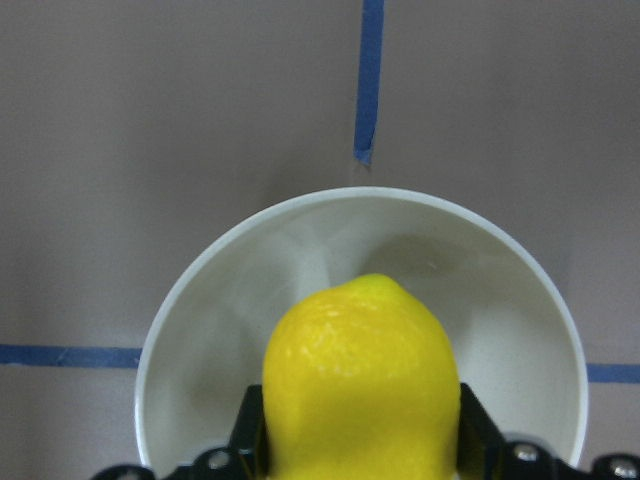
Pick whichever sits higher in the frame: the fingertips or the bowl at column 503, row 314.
In the frame, the bowl at column 503, row 314 appears higher than the fingertips.
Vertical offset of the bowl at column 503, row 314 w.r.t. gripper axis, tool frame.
Nudge it 1.1 inches up.
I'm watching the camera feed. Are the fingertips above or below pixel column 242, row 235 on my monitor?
The fingertips appear below pixel column 242, row 235 in the image.
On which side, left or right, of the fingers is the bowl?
Pretty sure it's right.
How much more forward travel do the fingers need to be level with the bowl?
Still 1.0 inches.
